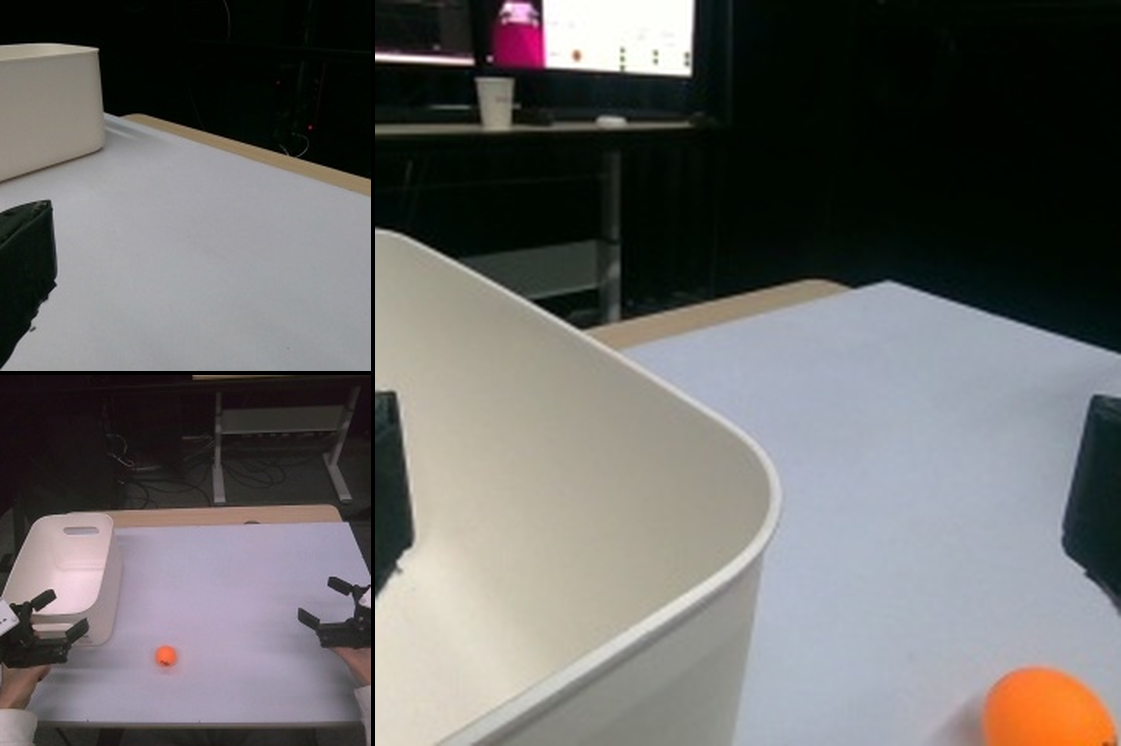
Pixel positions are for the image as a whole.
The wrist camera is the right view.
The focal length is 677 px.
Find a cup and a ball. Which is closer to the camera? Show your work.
Cup: pixel (494, 100), depth ≈ 139.1 cm
Ball: pixel (1047, 709), depth ≈ 21.9 cm
Comparison: 21.9 < 139.1
Closer: ball
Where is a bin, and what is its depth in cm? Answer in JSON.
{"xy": [702, 452], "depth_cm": 15.2}
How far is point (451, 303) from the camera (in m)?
0.248
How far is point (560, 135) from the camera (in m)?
1.337
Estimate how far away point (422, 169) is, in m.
1.754
